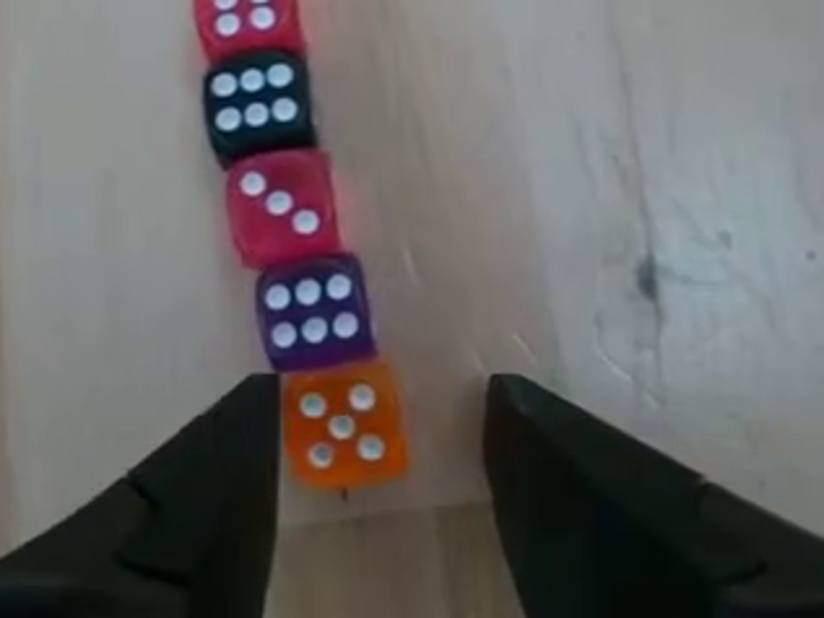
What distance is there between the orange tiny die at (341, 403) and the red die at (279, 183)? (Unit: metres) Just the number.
0.028
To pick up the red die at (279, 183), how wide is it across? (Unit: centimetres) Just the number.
1.3
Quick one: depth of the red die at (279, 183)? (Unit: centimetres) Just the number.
10.7
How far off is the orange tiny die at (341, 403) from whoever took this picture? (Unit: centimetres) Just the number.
10.3
